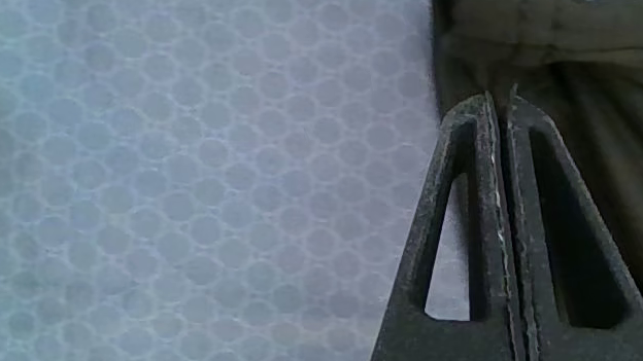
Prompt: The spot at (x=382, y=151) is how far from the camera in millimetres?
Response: 167

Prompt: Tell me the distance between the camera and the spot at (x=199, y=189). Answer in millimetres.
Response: 166

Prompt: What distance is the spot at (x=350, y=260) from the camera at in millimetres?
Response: 167

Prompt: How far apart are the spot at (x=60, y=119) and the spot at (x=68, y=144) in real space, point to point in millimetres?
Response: 6

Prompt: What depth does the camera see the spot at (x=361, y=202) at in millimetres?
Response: 167

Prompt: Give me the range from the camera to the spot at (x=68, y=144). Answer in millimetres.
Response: 166

